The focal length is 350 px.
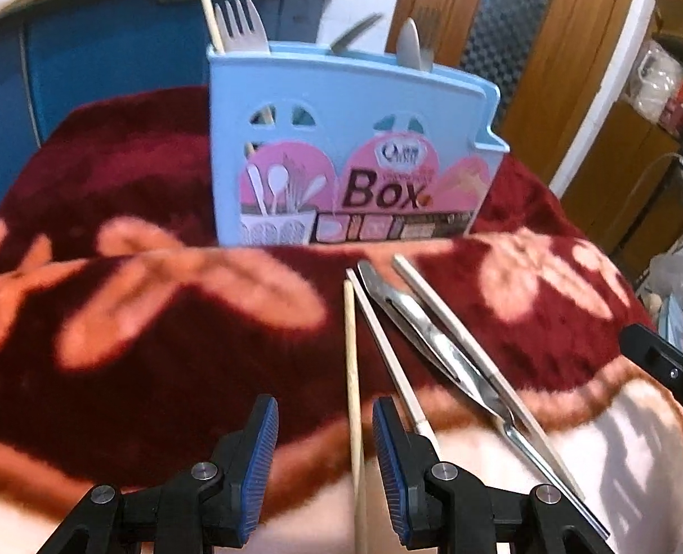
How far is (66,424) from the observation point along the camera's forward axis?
10.3 centimetres

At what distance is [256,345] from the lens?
0.15m

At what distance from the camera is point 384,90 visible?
0.500 ft

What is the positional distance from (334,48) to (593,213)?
1.22 metres

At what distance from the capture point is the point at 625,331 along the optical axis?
13.7 cm

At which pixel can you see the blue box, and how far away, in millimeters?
[348, 156], 173 millimeters

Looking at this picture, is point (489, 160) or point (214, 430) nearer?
point (214, 430)

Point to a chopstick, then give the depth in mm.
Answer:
(353,381), 146 mm

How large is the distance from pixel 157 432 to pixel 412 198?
0.602ft

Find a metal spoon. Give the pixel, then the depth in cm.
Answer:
(427, 336), 16.6 cm

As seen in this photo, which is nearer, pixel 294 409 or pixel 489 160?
pixel 294 409

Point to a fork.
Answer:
(241,23)

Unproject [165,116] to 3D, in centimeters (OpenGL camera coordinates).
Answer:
(-18.3, 17.6, -30.8)

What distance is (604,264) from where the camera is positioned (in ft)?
0.91

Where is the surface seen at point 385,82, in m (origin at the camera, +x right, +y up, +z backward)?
(0.022, 0.095, -0.149)

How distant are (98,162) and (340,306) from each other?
246 mm

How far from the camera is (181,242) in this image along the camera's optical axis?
0.687 feet

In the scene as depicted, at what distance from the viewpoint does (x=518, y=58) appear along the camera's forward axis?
1052mm

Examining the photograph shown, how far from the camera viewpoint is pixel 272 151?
161 millimetres

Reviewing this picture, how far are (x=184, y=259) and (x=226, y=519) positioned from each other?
146mm

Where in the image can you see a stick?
[210, 15]

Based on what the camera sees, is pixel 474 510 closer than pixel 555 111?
Yes
